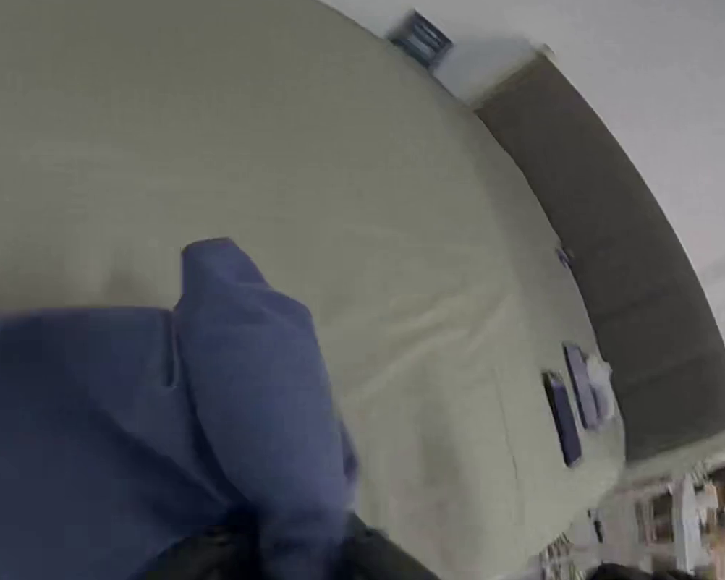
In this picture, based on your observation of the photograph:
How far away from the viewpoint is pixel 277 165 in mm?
343

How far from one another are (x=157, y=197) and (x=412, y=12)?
107.9 centimetres

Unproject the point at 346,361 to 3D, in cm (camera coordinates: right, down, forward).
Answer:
(-1.1, 5.1, 29.0)

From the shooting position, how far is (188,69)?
327mm

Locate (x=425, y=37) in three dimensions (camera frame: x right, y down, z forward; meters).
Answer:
(0.205, -0.739, 1.069)

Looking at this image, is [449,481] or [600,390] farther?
[600,390]

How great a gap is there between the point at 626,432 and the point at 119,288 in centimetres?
93.3

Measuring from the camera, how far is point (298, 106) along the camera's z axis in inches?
16.83

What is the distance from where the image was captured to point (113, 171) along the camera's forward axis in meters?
0.220

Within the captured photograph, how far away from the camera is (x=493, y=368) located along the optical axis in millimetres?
464

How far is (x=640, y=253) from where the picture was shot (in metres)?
0.807

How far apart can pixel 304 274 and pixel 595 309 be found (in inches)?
31.21

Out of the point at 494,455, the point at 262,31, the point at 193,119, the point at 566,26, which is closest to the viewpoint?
the point at 193,119

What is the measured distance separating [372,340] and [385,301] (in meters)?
0.050

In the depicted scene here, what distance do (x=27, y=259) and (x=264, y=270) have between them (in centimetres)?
15.1

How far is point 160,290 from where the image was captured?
0.208m

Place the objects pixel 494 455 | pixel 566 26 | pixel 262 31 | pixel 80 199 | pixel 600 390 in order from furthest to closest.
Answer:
pixel 566 26
pixel 600 390
pixel 262 31
pixel 494 455
pixel 80 199

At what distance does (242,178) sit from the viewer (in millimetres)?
303

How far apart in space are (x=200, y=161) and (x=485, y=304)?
1.259ft

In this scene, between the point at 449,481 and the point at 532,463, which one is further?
the point at 532,463

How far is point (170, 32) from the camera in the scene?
342 mm

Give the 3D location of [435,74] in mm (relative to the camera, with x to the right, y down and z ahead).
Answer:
(248, -681, 1193)

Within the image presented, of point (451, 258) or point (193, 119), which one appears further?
point (451, 258)
